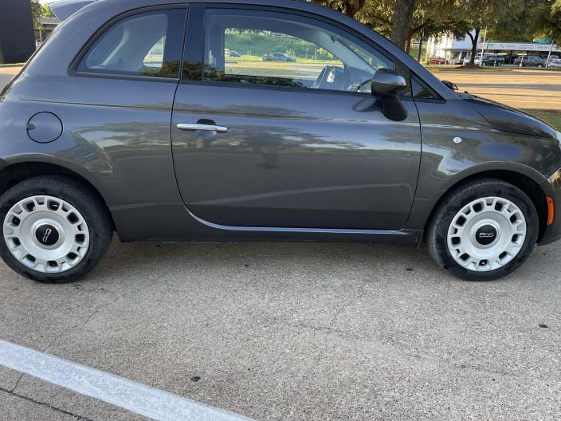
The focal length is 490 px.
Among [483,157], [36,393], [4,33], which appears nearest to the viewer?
[36,393]

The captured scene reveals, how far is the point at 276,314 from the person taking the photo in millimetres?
2897

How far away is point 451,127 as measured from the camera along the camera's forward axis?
307cm

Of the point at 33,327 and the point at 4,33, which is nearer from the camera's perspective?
the point at 33,327

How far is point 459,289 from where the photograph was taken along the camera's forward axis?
3.26 m

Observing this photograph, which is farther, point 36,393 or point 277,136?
point 277,136

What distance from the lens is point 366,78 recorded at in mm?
3125

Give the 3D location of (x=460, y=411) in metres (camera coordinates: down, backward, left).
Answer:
(0.86, -2.14, -0.78)

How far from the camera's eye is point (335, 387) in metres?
2.28

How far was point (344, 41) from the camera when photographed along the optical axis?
10.2 ft

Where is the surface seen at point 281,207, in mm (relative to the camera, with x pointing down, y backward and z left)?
(-18, -3139, -7)

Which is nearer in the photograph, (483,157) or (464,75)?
(483,157)

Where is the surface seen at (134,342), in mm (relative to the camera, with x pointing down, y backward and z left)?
(695, -2594, 771)

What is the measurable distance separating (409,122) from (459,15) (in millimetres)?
14270

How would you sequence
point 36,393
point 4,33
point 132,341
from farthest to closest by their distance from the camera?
1. point 4,33
2. point 132,341
3. point 36,393

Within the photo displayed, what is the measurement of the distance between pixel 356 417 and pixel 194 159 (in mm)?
1716

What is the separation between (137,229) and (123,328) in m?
0.69

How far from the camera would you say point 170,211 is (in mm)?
3123

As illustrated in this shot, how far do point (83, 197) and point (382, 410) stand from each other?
2116 mm

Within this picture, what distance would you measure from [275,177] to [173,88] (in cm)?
81

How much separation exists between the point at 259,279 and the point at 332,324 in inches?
28.6

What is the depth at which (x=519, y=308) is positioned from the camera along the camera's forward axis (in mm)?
3016

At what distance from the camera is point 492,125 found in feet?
10.2
